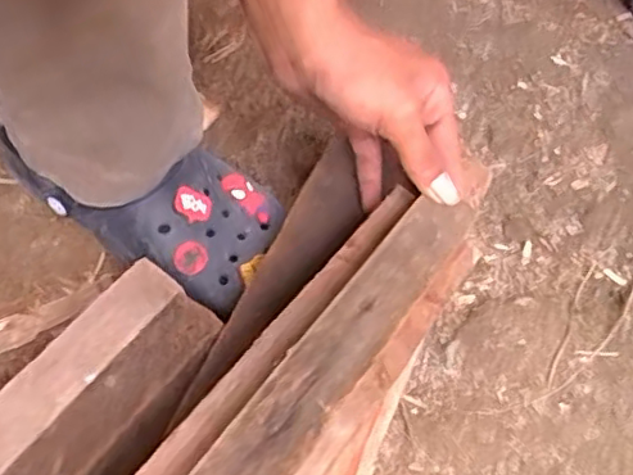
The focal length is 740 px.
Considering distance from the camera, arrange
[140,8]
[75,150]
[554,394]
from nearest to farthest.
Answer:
[140,8]
[75,150]
[554,394]

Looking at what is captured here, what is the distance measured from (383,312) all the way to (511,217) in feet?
0.781

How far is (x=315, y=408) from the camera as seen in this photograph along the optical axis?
322mm

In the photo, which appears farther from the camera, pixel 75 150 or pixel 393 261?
pixel 75 150

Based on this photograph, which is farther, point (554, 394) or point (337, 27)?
point (554, 394)

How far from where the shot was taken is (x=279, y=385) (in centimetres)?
32.1

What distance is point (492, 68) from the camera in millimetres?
627

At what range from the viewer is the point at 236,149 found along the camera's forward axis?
593 mm

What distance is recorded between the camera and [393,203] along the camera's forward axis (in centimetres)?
42.6

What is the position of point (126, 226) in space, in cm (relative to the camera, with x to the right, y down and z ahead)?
(-12.2, -0.8, 48.7)

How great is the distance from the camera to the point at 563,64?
62.8 cm

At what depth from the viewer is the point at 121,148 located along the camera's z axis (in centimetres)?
40.9

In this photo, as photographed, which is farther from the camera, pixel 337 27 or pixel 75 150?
pixel 75 150

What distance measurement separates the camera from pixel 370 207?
46.5 centimetres

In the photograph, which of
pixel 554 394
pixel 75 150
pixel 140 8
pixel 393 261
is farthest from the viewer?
pixel 554 394

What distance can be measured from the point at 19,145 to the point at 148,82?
0.125 m

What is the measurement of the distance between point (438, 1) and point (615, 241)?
0.921 ft

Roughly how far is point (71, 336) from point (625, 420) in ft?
1.116

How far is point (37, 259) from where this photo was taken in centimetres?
53.7

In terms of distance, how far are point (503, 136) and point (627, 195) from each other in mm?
106

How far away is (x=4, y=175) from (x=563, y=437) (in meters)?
0.430

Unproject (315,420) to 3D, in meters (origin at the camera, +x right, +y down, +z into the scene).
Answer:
(0.000, 0.077, 0.319)

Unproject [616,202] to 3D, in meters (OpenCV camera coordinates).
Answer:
(0.233, -0.027, 0.560)
